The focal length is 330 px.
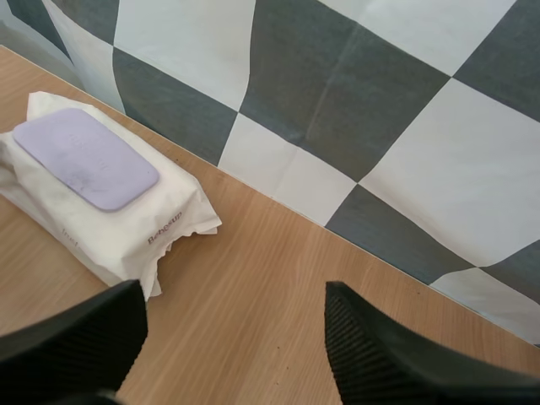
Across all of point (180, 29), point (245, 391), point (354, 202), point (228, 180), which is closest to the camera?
point (245, 391)

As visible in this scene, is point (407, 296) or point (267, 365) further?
point (407, 296)

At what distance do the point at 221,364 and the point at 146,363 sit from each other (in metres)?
0.065

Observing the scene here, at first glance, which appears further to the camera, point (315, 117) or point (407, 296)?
point (407, 296)

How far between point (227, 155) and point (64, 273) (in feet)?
0.696

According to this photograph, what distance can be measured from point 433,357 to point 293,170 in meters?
0.327

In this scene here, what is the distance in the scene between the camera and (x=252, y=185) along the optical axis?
41.7 centimetres

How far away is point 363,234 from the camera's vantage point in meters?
0.404

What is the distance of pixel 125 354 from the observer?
0.099 m

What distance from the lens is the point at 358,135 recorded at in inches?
11.99

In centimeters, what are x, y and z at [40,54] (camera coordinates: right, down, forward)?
(-30.7, -20.1, 42.9)

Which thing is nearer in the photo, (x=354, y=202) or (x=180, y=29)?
(x=180, y=29)

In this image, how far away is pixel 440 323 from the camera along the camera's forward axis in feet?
1.295

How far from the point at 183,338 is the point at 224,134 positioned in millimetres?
226

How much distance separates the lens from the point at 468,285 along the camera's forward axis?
15.17 inches

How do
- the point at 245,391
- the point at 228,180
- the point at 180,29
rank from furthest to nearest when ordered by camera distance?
the point at 228,180, the point at 180,29, the point at 245,391

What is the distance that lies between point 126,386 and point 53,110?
0.875ft

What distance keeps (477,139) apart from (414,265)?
0.196m

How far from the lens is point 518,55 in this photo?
20.6 cm

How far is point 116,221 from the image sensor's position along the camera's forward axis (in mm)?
267

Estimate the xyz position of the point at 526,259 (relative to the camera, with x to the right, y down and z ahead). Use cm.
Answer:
(24.5, 5.2, 31.2)

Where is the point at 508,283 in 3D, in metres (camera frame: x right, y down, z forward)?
(0.253, 0.083, 0.346)

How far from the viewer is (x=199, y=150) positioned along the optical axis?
41.2cm
